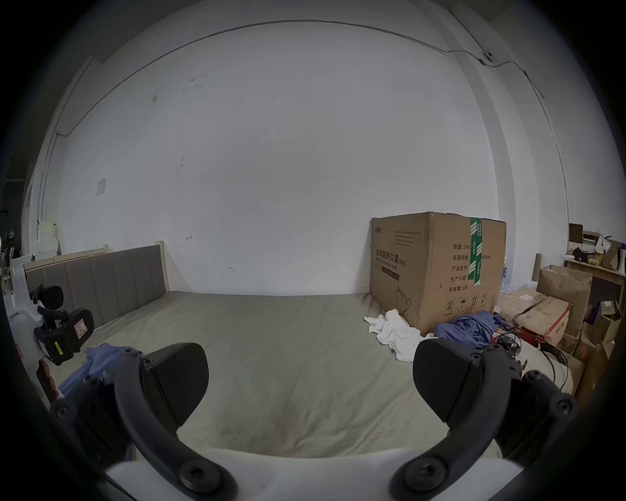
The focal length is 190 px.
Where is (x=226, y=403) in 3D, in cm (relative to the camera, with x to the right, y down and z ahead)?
(-21.9, 38.7, 33.1)

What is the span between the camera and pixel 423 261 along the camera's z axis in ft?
1.934

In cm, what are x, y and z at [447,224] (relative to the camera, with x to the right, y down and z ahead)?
(47.9, -9.4, 54.5)

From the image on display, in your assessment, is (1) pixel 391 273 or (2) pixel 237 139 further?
(2) pixel 237 139

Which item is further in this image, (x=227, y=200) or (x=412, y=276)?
(x=227, y=200)

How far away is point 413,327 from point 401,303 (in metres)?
0.141

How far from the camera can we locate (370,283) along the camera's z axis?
3.832 feet

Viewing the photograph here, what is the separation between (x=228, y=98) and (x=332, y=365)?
174.3 cm

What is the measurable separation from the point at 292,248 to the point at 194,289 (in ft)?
2.632

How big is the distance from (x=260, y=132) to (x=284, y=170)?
1.112ft

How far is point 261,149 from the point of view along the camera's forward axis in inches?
41.98

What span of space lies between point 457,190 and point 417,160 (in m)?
0.430

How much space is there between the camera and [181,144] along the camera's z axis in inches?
40.42

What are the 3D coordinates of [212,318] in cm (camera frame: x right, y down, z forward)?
(-49.8, 33.2, 79.3)

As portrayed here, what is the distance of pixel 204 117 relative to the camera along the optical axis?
100.8 cm

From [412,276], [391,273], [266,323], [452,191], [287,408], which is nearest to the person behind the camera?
[287,408]

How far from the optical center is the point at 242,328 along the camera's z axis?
72.6cm

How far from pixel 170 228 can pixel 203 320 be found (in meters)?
0.804

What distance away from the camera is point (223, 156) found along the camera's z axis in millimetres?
1060

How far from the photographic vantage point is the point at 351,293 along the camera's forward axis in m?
1.204

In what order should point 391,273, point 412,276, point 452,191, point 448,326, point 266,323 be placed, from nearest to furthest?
1. point 448,326
2. point 412,276
3. point 266,323
4. point 391,273
5. point 452,191

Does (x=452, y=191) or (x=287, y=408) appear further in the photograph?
(x=452, y=191)

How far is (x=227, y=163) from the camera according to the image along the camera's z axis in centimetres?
107.0
